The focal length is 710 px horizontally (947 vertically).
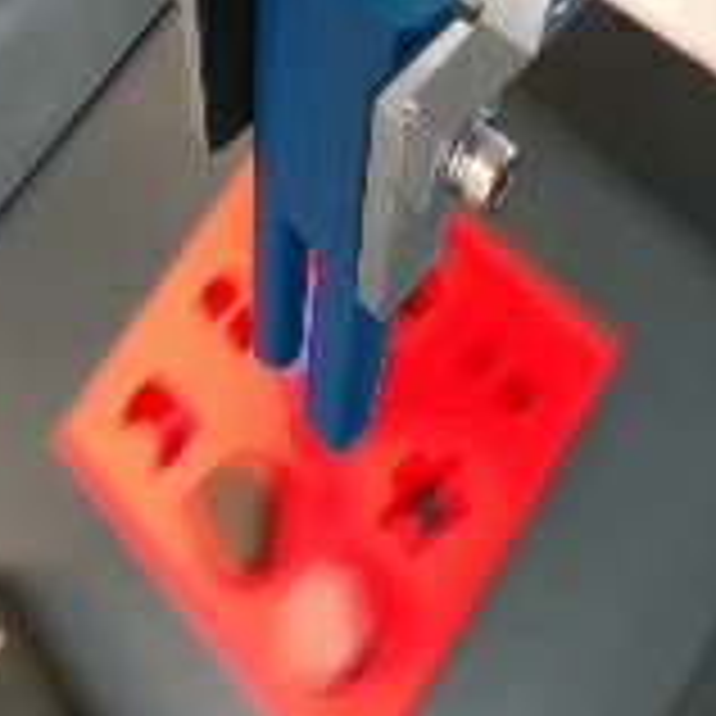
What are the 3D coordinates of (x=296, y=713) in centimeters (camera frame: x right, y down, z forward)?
(-3.2, 13.8, 37.0)

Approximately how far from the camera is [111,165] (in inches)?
20.26

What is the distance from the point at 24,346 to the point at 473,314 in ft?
1.02

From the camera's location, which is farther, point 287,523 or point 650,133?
point 650,133

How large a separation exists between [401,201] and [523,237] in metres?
0.38

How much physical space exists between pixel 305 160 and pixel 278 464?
0.27 m

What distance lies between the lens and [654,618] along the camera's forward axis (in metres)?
0.42

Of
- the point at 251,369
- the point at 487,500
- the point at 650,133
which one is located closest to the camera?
the point at 487,500

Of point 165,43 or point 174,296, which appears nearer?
point 174,296

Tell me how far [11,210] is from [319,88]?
1.521 feet

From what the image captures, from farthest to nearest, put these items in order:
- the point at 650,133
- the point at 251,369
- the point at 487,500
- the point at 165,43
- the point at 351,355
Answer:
the point at 165,43 → the point at 650,133 → the point at 251,369 → the point at 487,500 → the point at 351,355

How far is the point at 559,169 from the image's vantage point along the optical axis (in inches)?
19.27

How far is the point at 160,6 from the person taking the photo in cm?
54.0

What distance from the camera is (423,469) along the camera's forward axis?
0.40 m

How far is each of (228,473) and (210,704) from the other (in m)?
0.13

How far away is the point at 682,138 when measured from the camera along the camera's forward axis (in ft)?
1.44

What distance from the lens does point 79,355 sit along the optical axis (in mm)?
479

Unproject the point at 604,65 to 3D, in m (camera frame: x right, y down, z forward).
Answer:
(0.149, -0.134, 0.444)

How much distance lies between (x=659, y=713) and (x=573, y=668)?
46mm

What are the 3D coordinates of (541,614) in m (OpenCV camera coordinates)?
(0.104, 0.110, 0.423)

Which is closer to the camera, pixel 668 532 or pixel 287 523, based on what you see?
pixel 287 523

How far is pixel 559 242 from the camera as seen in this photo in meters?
0.48

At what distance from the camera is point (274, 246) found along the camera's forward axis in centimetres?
16.7
